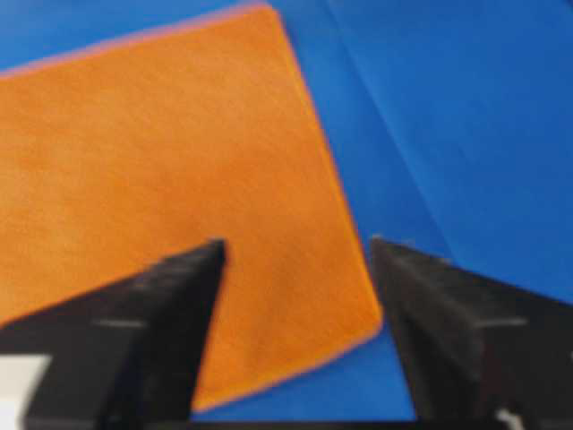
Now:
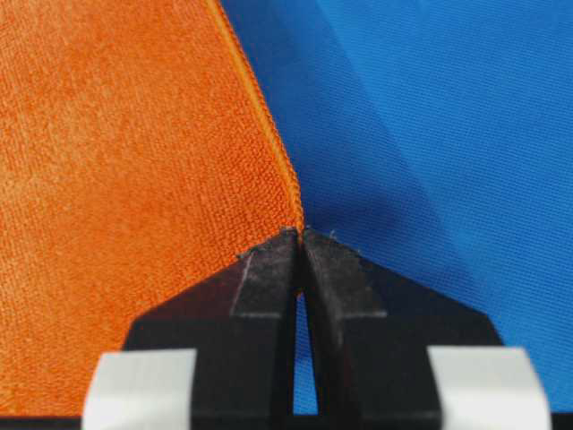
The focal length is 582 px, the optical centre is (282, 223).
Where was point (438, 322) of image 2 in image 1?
on the gripper
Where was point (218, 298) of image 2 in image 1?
on the gripper
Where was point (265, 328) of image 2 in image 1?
on the gripper
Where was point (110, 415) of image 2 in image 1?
on the gripper
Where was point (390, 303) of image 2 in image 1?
on the gripper
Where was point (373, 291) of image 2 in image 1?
on the gripper
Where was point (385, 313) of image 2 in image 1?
on the gripper
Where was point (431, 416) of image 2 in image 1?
on the gripper
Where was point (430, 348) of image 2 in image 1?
on the gripper
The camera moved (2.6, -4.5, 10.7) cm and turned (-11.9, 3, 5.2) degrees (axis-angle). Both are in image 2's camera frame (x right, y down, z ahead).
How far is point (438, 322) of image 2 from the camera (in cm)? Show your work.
In image 1: it moves with the camera, so can't triangulate
Depth by eye: about 8.7 cm
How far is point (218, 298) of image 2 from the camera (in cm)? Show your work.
In image 1: it moves with the camera, so can't triangulate
Depth by eye: about 10.1 cm
